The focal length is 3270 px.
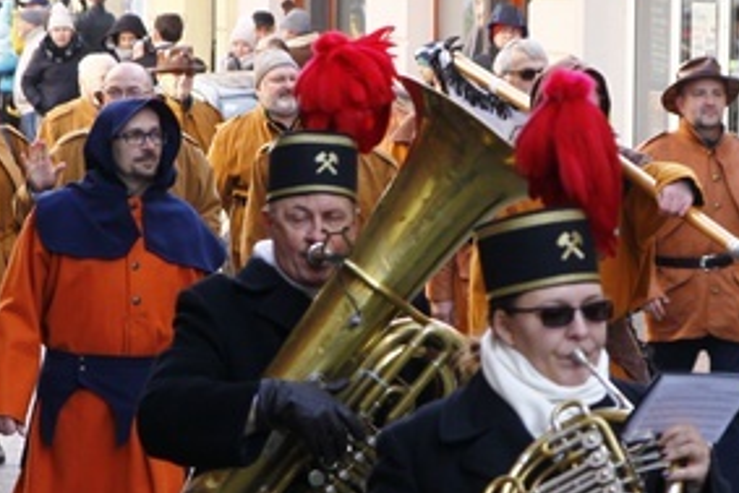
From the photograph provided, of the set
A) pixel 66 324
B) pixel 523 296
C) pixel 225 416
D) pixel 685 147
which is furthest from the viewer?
pixel 685 147

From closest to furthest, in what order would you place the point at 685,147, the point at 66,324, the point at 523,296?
the point at 523,296
the point at 66,324
the point at 685,147

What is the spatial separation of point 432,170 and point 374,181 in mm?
6079

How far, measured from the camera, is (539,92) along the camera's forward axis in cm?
581

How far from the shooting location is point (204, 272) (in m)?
9.79

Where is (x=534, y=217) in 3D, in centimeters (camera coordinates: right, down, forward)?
(27, -5, 544)

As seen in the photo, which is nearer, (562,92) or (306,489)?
(562,92)

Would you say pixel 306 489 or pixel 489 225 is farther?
pixel 306 489

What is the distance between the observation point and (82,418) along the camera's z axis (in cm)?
956

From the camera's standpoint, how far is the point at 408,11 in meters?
24.8

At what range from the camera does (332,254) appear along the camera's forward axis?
685cm

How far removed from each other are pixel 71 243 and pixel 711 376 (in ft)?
15.3

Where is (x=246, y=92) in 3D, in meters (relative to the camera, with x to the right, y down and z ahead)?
(-0.72, -0.90, 19.20)

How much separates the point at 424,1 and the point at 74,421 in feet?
50.6

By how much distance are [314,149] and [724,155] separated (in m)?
6.33

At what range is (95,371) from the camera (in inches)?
377

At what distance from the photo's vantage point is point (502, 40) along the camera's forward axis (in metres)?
18.9

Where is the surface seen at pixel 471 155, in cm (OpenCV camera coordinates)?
(19, -18, 625)

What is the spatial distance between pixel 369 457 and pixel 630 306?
4.70 meters

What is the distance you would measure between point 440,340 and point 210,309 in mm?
638

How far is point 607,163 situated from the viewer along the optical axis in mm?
5581

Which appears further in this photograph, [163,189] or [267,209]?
[163,189]

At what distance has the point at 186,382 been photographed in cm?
680
